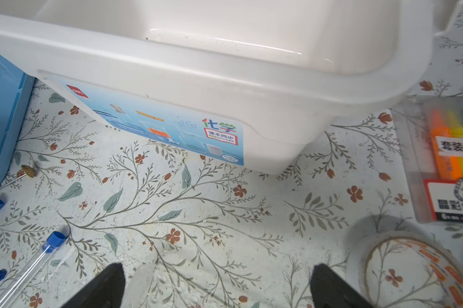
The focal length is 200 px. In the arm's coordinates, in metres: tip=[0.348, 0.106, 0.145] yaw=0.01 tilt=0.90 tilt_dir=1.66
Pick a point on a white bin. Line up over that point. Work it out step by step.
White bin: at (221, 76)
Spot straight below the gripper: (228, 265)
Error right in the image ≈ 0.007 m (as if seen from straight overhead; perspective puts the point's pixel left of the landing spot)
Error up in the image ≈ 0.074 m
Image right, in the arm's axes = (cos(yaw), sin(yaw)) = (cos(0.01), sin(0.01)) = (1.000, 0.010)
Image up, in the arm's axes = (-sin(yaw), cos(yaw)) = (-0.010, 1.000)
Move = error right × image right + error up × image up = 0.007 × (1.000, 0.010) + 0.074 × (-0.010, 1.000) = (0.006, 0.074) m
Target = tip + move = (0.348, 0.106) + (0.006, 0.074) = (0.354, 0.180) m
Distance to move = √(0.006² + 0.074²) = 0.074 m
Lined up already (within 0.02 m)? 0.074 ≥ 0.02, so no
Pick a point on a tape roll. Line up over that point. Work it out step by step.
Tape roll: at (412, 284)
Spot straight below the gripper: (228, 265)
Error right in the image ≈ 0.174 m
Error up in the image ≈ -0.016 m
Image right, in the arm's axes = (cos(yaw), sin(yaw)) = (cos(0.01), sin(0.01)) = (1.000, 0.010)
Image up, in the arm's axes = (-sin(yaw), cos(yaw)) = (-0.010, 1.000)
Move = error right × image right + error up × image up = 0.174 × (1.000, 0.010) + (-0.016) × (-0.010, 1.000) = (0.174, -0.014) m
Target = tip + move = (0.348, 0.106) + (0.174, -0.014) = (0.522, 0.092) m
Distance to move = √(0.174² + (-0.014)²) = 0.175 m
Lined up already (within 0.02 m)? 0.175 ≥ 0.02, so no
